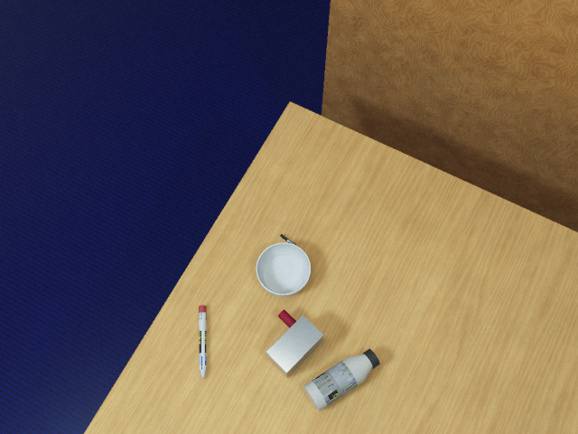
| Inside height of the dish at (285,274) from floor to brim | 0.036 metres |
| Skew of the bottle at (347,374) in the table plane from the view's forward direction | 58 degrees |
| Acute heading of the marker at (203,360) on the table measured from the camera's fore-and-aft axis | 3 degrees |
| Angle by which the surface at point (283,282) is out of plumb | 90 degrees |
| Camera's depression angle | 68 degrees |
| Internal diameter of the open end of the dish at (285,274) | 0.090 metres |
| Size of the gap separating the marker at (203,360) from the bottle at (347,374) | 0.163 metres |
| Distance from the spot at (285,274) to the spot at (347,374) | 0.210 metres |
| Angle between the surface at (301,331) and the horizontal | 0 degrees |
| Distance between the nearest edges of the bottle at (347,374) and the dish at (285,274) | 0.135 metres |
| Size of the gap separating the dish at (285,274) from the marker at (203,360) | 0.101 metres |
